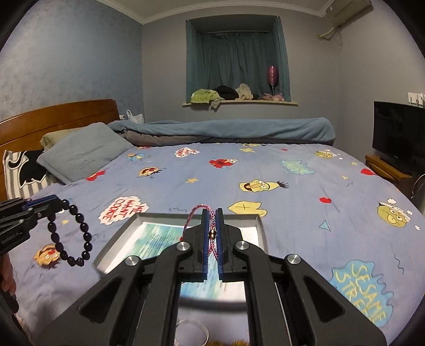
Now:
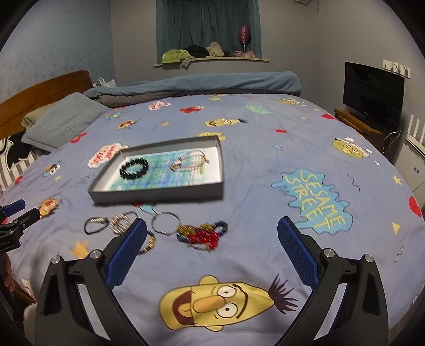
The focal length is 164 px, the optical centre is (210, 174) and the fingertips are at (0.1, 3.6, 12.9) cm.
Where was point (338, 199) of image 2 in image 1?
[384, 291]
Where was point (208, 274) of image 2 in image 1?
out of view
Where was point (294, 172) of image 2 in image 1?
[345, 266]
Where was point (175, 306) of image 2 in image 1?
out of view
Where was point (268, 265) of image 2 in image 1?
out of view
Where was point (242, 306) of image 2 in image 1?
out of view
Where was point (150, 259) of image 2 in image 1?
out of view
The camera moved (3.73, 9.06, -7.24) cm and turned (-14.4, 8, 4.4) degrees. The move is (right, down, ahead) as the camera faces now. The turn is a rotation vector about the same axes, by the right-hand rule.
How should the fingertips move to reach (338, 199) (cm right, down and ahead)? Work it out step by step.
Match in image 1: (384, 291)
Lens distortion: too large to triangulate
Depth by eye ≈ 23.7 cm
Right of the camera ≈ 24.4 cm
Down from the camera ≈ 4.7 cm
From the fingertips = (right, down, depth) - fingertips = (24.4, 4.7, 23.7) - (0.1, 3.6, 12.9) = (24.3, 1.1, 10.8) cm
If I closed now, would that point be between the fingertips? no
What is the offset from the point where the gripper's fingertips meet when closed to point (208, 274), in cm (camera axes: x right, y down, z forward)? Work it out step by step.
Match in image 1: out of view, so can't triangulate
Depth by eye ≈ 17.4 cm
Right of the camera ≈ -0.3 cm
Down from the camera ≈ 12.3 cm
From the fingertips = (right, down, depth) - fingertips = (-0.3, 12.3, 17.4) - (0.1, 3.6, 12.9) = (-0.4, 8.7, 4.5) cm
If I closed now, would that point be between the fingertips? no
